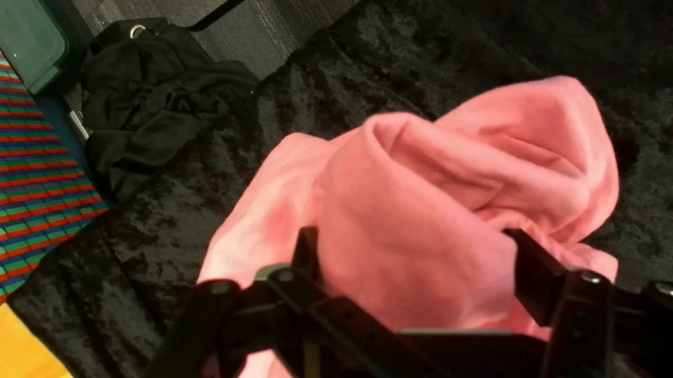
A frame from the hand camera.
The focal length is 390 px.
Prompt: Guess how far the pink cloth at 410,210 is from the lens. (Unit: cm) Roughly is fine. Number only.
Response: 13

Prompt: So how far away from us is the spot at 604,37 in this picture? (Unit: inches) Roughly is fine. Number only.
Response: 7

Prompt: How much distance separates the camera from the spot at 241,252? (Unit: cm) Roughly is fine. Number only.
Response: 17

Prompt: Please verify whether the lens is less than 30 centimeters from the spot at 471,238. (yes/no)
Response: yes

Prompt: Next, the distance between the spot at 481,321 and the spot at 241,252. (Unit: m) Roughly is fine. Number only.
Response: 0.10

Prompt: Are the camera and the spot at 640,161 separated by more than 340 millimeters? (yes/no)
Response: no

